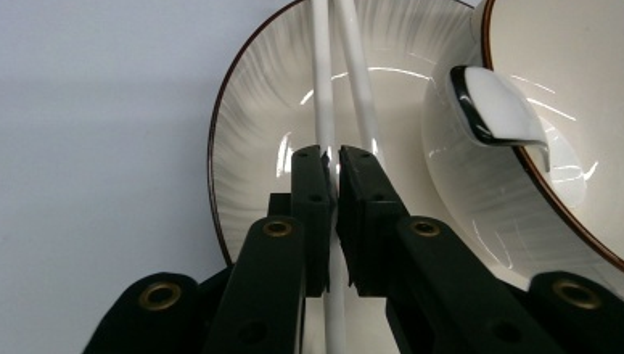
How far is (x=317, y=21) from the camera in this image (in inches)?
4.90

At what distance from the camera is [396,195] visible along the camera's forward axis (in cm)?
8.3

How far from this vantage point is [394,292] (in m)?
0.078

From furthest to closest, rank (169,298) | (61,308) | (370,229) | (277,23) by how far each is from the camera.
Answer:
(277,23) > (61,308) > (370,229) > (169,298)

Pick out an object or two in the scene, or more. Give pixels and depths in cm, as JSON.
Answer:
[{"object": "white spoon", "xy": [500, 107], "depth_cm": 6.7}]

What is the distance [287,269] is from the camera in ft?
0.203

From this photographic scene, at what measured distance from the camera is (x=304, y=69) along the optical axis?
0.495 ft

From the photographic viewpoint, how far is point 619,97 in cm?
14.6

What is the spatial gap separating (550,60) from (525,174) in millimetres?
97

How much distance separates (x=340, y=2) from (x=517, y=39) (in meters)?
0.075

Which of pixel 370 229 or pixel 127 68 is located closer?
pixel 370 229

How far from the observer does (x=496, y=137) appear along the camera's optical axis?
6.3cm

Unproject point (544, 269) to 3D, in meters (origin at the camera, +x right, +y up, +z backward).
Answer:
(0.065, -0.026, -0.098)

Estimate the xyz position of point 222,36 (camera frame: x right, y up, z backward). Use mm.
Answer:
(-42, 66, -161)

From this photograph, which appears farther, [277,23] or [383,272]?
[277,23]

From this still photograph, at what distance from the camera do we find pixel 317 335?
102 millimetres

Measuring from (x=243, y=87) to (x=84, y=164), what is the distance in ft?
0.212

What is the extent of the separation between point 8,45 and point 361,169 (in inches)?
5.68
